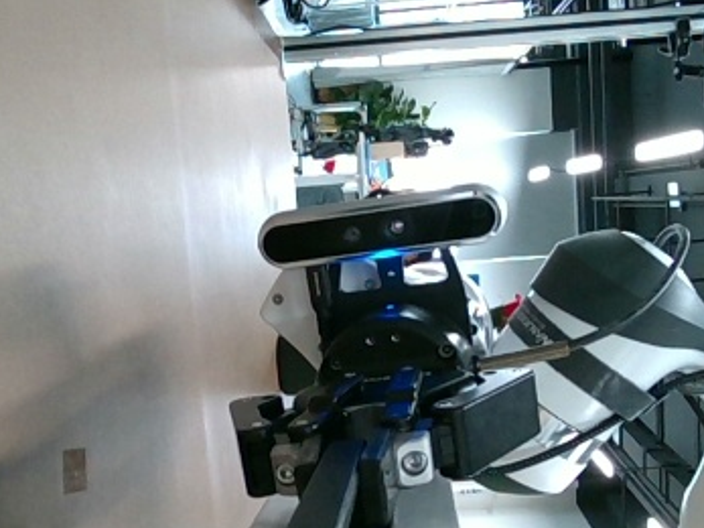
Okay, the spot at (477,35) versus the handle @ (347,482): which one's closer to the camera?
Answer:
The handle @ (347,482) is nearer the lens.
Distance from camera: which is greater, the spot at (445,409) or the spot at (138,72)?
Answer:
That would be the spot at (138,72).
Compare the spot at (567,23) with the spot at (447,267): which one is closer to the camera?
Answer:
Pretty sure it's the spot at (447,267).
Of the spot at (37,490) and the spot at (674,7), which is a longer way from the camera?
Answer:
The spot at (674,7) is the farther one.
